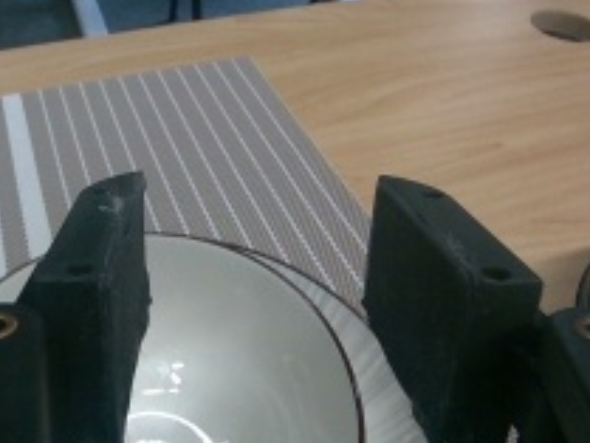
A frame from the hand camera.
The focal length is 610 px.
Comparing pixel (436, 125) and pixel (337, 382), the smaller distance from the camera belongs to pixel (337, 382).
From the lens, pixel (218, 97) is about 376 mm away.
In the depth comparison of pixel (447, 94) and pixel (320, 362), the closer one is pixel (320, 362).
The direct distance between pixel (320, 362) and pixel (218, 97) works out to 239 mm.
Along the camera's viewing axis, pixel (210, 83) is 387 mm out.
Pixel (297, 122) lies at roughly 366 mm from the camera.
